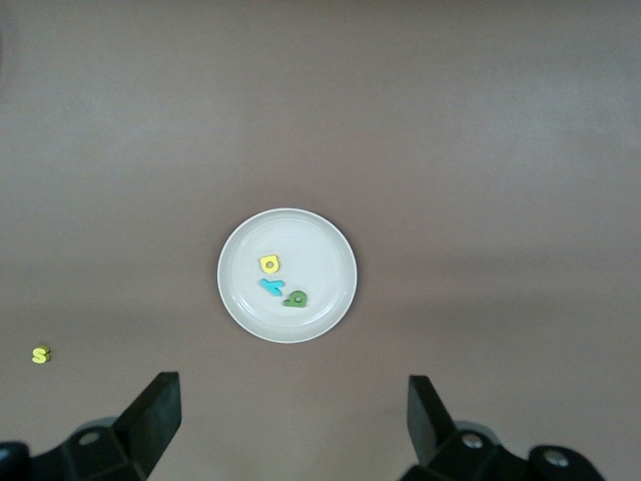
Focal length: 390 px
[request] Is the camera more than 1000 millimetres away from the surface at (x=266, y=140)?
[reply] no
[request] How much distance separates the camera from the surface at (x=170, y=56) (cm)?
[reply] around 52.1 centimetres
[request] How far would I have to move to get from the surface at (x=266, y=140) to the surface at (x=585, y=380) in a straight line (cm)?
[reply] around 61.9 centimetres
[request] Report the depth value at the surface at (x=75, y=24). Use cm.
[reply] around 51.2 centimetres
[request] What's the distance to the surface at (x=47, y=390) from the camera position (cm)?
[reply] around 60.1 centimetres
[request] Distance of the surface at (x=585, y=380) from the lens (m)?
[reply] around 0.612 metres
